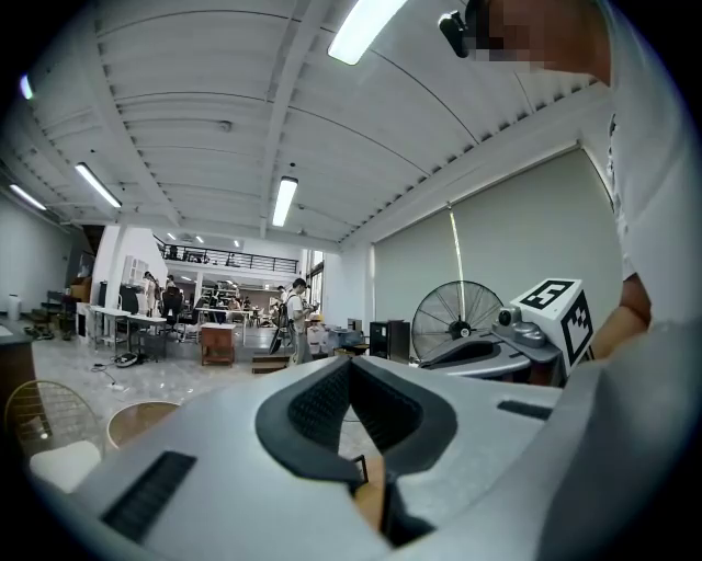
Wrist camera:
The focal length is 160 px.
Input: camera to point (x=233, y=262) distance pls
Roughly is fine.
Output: 184 inches
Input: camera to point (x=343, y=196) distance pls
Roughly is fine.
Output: 97 inches
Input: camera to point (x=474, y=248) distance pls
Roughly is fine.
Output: 67 inches
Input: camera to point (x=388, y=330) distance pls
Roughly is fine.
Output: 77 inches
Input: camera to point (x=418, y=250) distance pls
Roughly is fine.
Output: 96 inches
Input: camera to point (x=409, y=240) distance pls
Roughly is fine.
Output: 103 inches
